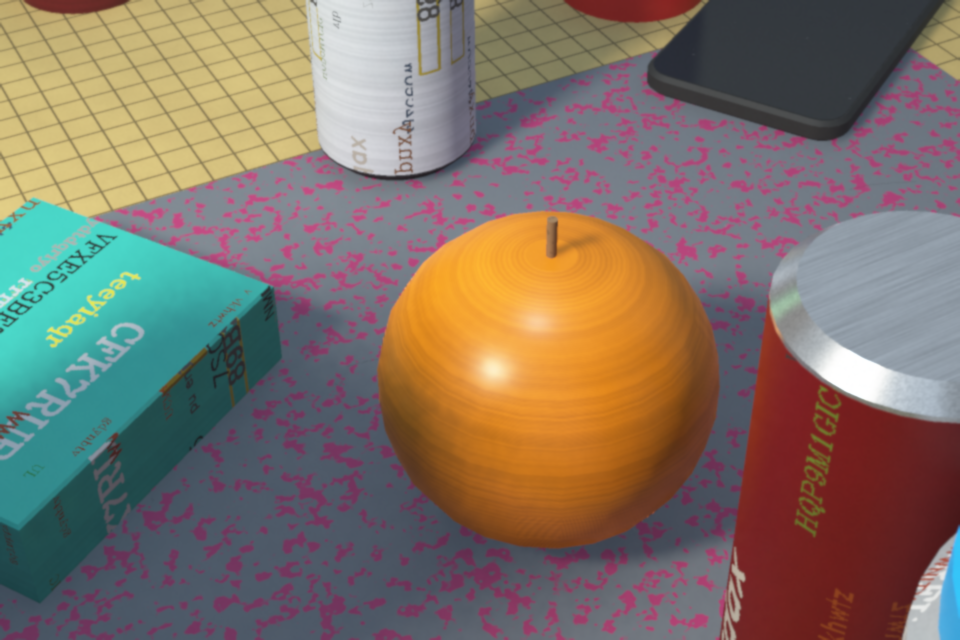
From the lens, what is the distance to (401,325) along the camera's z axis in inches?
14.63

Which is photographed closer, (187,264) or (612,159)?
(187,264)

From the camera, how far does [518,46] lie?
1.922 feet

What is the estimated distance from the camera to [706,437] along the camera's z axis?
375 millimetres

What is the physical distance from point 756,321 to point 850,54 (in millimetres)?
145

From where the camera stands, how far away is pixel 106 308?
427mm

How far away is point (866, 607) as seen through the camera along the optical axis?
0.28 metres

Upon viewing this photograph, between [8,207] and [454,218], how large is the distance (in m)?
0.14

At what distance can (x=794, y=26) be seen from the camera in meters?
0.58

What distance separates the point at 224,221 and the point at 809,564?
27.3 cm

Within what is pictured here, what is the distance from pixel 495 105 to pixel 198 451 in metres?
0.19

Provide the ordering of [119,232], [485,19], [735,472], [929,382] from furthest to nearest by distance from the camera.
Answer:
[485,19] → [119,232] → [735,472] → [929,382]

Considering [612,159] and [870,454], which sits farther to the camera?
[612,159]

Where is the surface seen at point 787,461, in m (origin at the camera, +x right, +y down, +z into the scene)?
(0.053, 0.024, 0.272)

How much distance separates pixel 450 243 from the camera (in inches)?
15.13

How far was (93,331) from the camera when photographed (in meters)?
0.42

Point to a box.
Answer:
(107, 378)

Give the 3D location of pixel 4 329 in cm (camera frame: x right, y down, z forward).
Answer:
(-12.6, 0.3, 42.1)
